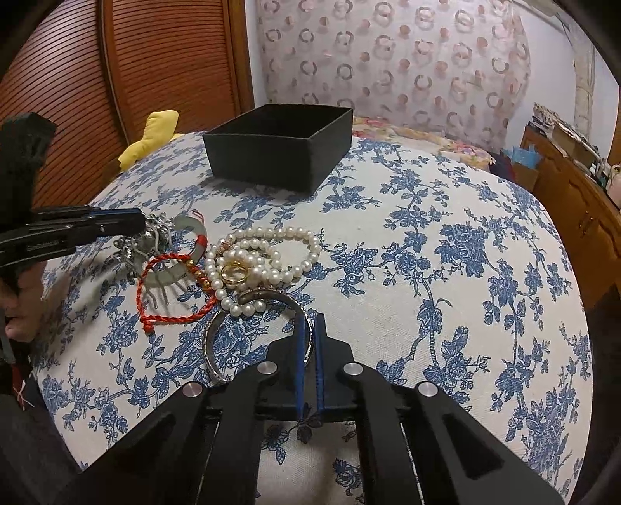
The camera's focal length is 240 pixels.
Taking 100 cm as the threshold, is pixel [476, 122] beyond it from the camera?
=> yes
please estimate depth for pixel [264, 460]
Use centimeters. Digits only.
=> 8.5
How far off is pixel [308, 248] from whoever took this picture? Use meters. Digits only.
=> 0.173
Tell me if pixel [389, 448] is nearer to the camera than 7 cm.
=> yes
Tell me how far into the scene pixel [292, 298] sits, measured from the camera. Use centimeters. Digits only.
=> 13.9
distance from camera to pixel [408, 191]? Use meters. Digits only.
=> 0.218
